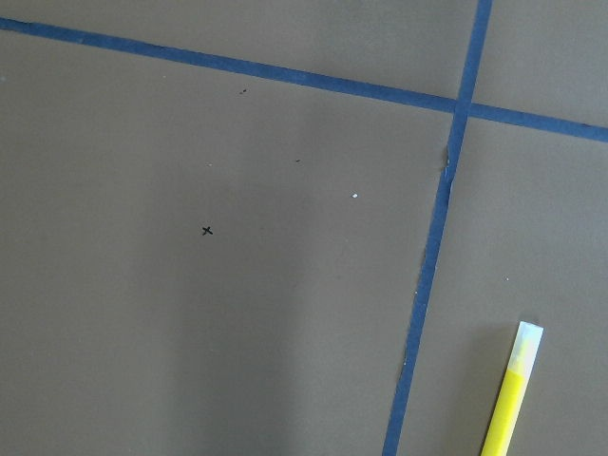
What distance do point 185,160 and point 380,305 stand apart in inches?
7.13

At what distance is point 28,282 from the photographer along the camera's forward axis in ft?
1.104

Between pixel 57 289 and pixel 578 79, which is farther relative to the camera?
pixel 57 289

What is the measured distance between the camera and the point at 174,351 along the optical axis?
33.3cm

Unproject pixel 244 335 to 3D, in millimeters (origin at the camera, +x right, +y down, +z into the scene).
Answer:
(-46, 82, 330)

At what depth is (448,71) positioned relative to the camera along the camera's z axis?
31.8 cm

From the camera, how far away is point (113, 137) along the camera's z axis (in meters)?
0.331

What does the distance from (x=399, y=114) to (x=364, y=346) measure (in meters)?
0.173

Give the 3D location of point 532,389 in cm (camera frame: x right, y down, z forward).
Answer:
(16.7, 12.0, 32.2)

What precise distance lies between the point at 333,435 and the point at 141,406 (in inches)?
5.84

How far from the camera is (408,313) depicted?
12.78 inches

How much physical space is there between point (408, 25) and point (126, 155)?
229mm

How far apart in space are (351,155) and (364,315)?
0.391 feet

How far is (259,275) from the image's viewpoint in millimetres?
329

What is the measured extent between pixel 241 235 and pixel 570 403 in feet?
0.892

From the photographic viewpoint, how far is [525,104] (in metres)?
0.317

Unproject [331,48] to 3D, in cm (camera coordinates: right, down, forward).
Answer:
(1.9, -13.0, 32.2)

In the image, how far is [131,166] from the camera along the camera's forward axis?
331mm

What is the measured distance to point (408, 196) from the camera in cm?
32.2
